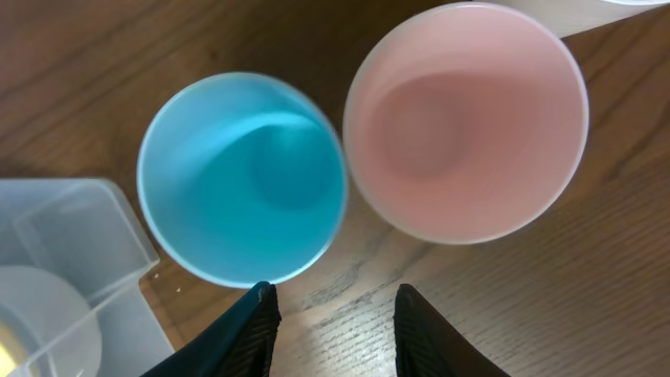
[request] If you kept only the pixel columns with index below width / 2, would the pink cup still be visible?
[reply] no
[request] If the camera had to dodge the pink cup, which way should it dodge, left or right?
[reply] left
